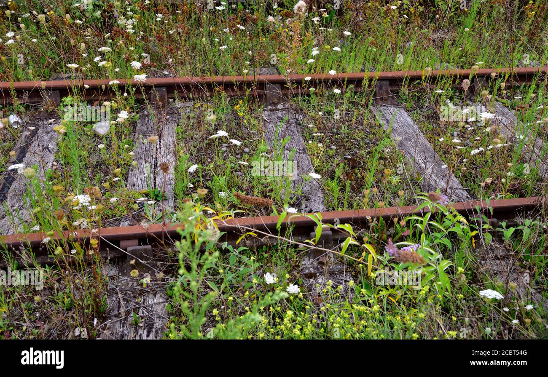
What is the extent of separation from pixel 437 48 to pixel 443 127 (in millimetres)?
2085

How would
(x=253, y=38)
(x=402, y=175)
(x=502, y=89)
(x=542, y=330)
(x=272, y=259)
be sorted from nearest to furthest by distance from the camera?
(x=542, y=330) → (x=272, y=259) → (x=402, y=175) → (x=502, y=89) → (x=253, y=38)

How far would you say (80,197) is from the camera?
8.95ft

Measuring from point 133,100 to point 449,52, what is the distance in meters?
4.17

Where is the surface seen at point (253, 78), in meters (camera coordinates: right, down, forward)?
(-0.22, -1.20, 4.51)

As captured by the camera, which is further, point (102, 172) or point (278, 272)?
point (102, 172)

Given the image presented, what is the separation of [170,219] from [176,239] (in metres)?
0.24

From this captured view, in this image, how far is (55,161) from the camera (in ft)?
11.9

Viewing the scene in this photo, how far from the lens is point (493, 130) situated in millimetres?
3814

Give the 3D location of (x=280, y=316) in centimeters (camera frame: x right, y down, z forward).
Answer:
(4, 77, 250)

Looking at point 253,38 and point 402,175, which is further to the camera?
point 253,38

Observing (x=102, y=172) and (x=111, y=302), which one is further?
(x=102, y=172)

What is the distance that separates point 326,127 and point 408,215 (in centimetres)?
159

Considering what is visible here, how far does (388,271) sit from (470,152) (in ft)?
6.45

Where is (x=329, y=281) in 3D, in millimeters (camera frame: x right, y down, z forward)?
(338, 573, 2533)

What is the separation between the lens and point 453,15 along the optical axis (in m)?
6.57

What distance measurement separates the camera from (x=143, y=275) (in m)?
2.68

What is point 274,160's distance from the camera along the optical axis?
3.64 m

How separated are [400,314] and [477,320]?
449 millimetres

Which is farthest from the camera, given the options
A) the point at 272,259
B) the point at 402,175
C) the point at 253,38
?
the point at 253,38

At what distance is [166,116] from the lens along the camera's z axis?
4.30 metres

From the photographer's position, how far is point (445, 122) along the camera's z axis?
14.1ft

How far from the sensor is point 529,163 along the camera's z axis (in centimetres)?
371
